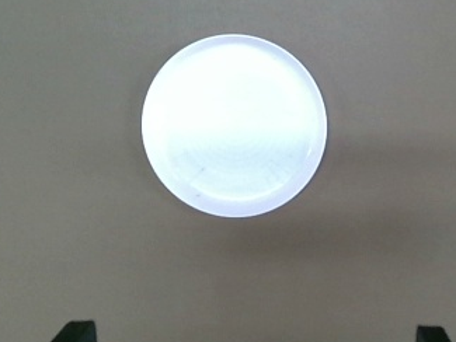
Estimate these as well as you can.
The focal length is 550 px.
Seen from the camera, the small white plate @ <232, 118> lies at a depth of 55.3 centimetres.
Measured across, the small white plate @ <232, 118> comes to 18.4 centimetres.
